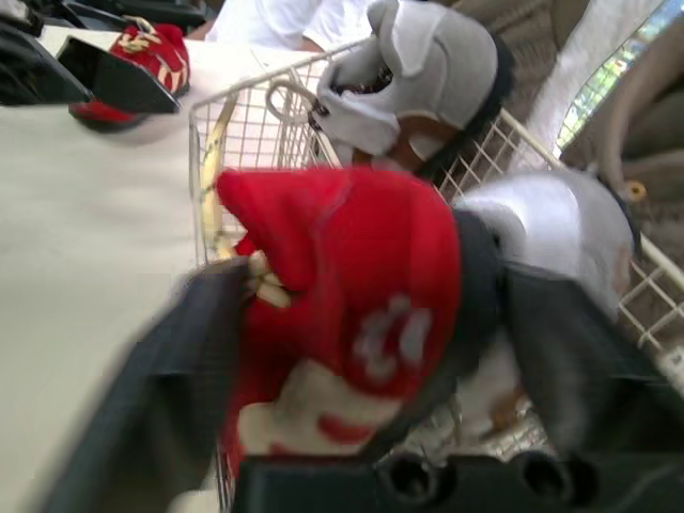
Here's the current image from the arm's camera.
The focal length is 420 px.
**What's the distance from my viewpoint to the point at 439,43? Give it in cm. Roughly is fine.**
18 cm.

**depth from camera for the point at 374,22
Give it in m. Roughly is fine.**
0.20 m.

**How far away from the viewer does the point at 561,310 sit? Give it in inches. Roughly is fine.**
3 in.

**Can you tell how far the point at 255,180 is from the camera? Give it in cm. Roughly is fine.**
10 cm.

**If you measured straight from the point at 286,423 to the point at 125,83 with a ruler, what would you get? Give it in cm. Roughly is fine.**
21 cm.

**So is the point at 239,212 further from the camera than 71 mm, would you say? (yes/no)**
Yes.

